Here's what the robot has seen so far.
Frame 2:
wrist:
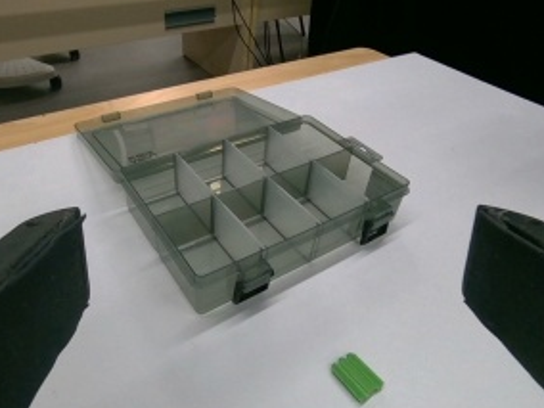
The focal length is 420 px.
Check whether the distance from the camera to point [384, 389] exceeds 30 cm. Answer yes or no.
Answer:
No
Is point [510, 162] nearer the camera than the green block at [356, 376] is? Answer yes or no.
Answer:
No
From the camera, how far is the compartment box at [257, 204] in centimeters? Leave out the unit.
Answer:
33.8
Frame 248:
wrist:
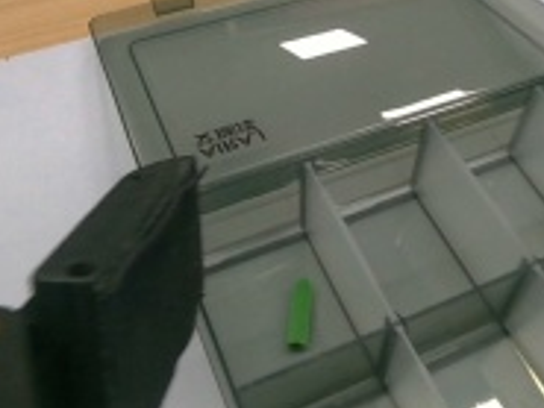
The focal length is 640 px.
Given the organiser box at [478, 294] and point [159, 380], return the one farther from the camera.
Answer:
organiser box at [478, 294]
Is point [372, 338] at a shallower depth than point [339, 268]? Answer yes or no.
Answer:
Yes
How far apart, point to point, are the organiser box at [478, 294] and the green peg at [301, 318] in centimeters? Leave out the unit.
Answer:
6.1
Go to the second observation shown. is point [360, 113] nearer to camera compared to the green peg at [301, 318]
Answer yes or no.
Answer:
No
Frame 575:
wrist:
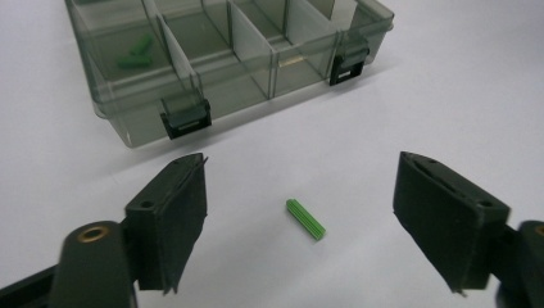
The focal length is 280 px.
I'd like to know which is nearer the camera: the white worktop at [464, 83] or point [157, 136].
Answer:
point [157, 136]
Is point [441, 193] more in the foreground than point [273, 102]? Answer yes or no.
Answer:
Yes
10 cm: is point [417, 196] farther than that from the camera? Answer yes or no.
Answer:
No
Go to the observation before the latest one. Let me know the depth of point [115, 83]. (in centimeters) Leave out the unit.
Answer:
27.5
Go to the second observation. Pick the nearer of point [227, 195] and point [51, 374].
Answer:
point [51, 374]
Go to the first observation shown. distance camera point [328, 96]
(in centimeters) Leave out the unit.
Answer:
54.9
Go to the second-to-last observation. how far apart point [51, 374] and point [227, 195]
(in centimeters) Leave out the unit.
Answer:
14.5
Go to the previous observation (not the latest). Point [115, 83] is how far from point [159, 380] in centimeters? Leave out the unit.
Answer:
20.9
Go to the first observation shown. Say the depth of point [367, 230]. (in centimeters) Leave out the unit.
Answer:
32.7
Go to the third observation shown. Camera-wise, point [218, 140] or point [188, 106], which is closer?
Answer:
point [188, 106]
